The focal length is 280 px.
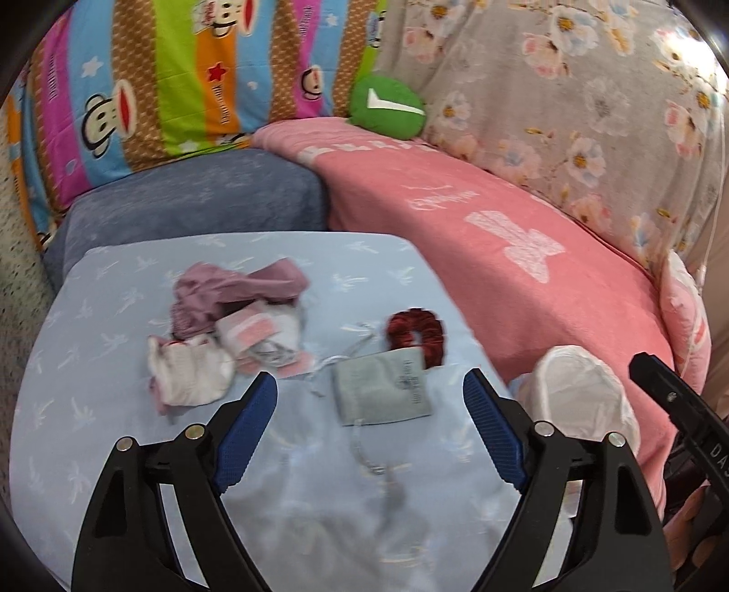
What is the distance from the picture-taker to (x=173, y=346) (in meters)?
0.213

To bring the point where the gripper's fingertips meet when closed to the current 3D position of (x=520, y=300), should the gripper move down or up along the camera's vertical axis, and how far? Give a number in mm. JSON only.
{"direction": "up", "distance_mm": 30}

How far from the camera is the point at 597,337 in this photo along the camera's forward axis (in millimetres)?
371

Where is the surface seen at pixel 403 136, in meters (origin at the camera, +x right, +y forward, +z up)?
(0.144, 1.090, 0.713)

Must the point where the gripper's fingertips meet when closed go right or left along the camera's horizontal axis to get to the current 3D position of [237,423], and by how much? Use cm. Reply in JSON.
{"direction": "left", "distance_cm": 4.2}

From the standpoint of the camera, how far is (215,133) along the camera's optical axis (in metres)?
0.711

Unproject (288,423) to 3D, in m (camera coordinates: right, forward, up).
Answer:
(-0.078, 0.236, -0.118)

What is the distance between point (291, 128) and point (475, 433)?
3.355 ft

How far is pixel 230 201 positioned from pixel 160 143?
1.303ft

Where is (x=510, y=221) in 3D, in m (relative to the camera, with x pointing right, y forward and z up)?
(0.351, 0.623, 0.193)

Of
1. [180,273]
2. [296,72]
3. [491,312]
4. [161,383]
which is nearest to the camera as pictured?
[161,383]

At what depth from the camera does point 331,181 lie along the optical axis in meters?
0.686

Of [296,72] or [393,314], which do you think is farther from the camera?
[296,72]

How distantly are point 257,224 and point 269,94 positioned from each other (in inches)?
21.43

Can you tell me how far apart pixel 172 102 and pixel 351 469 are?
956 millimetres

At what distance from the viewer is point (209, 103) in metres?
0.605

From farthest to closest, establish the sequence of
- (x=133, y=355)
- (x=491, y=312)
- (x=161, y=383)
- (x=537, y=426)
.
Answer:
(x=491, y=312) > (x=133, y=355) > (x=161, y=383) > (x=537, y=426)

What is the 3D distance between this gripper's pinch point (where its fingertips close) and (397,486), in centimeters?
15.7

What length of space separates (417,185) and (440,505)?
0.647m

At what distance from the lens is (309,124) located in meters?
0.895

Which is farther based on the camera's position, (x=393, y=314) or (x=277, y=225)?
(x=277, y=225)

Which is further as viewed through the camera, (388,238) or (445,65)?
(445,65)

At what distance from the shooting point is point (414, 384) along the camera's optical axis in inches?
10.96

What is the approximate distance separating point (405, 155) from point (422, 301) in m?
0.639

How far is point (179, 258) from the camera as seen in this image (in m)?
0.362

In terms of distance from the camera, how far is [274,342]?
25.1 centimetres

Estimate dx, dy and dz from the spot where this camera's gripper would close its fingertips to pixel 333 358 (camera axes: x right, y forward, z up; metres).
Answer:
(-0.041, 0.171, -0.031)
